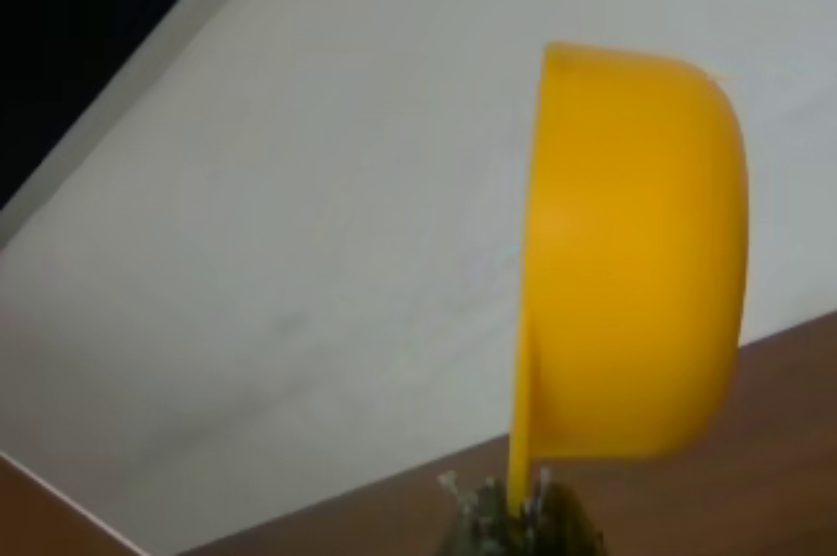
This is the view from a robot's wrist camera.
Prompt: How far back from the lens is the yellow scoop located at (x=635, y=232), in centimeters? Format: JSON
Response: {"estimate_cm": 9.4}

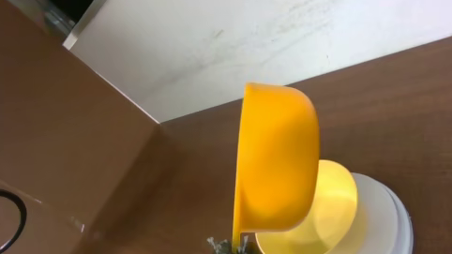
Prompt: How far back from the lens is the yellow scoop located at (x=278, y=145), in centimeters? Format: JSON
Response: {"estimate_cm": 9.8}

